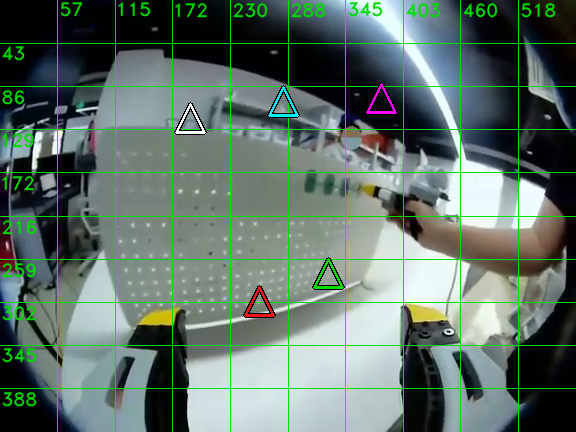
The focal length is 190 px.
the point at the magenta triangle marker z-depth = 265.5 cm
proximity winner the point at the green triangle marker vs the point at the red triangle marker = The point at the red triangle marker
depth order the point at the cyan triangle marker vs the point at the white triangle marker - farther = The point at the cyan triangle marker
